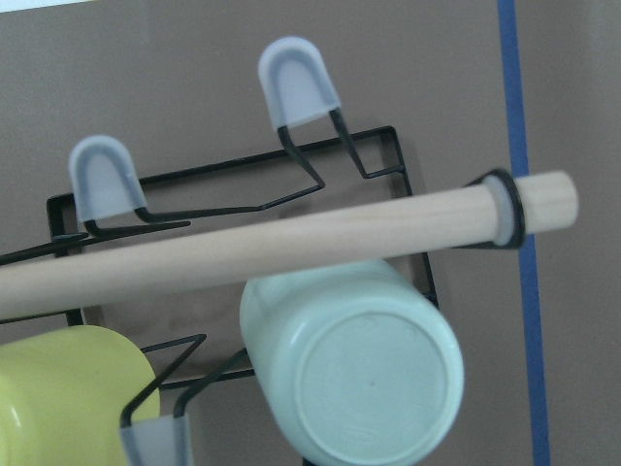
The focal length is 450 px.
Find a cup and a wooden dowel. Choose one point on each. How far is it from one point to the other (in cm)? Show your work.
Cup: at (356, 358), depth: about 12.2 cm
Wooden dowel: at (458, 217), depth: about 10.9 cm
Difference in the image plane: about 4.4 cm
Depth difference = 12.2 - 10.9 = 1.3 cm
Total distance = sqrt(difference in the image plane^2 + depth difference^2) = sqrt(4.4^2 + 1.3^2) = 4.6 cm
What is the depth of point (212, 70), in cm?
29.7
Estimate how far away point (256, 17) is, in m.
0.29
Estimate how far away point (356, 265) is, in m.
0.13
